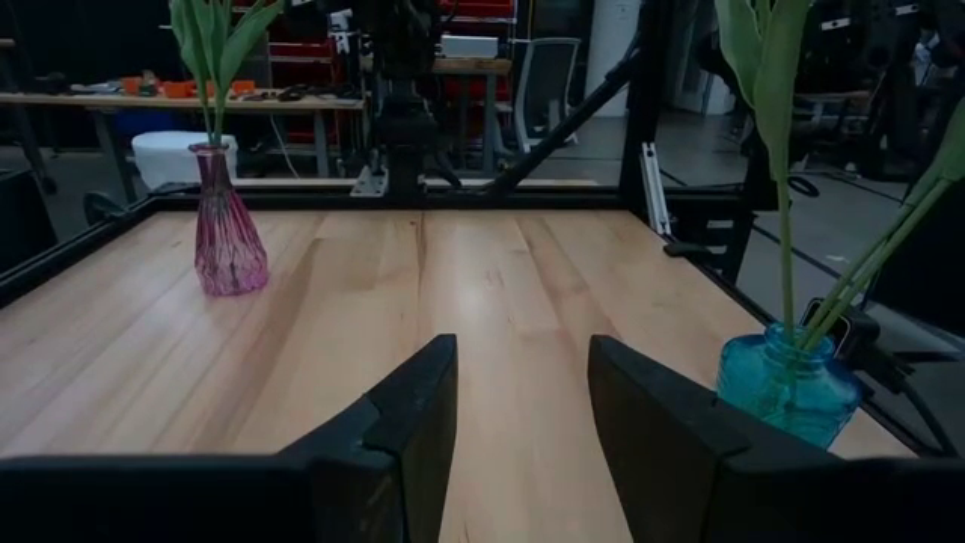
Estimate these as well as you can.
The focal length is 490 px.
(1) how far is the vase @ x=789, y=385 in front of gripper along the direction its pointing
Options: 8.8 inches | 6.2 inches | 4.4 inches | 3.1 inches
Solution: 4.4 inches
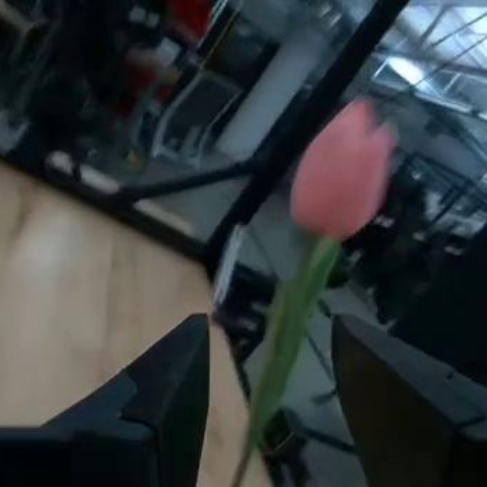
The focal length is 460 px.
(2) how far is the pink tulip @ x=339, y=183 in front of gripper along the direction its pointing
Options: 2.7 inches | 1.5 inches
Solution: 2.7 inches
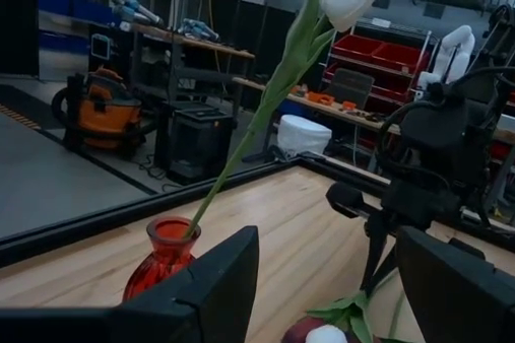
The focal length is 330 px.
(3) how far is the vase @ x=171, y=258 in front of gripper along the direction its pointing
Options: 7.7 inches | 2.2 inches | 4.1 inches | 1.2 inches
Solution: 4.1 inches
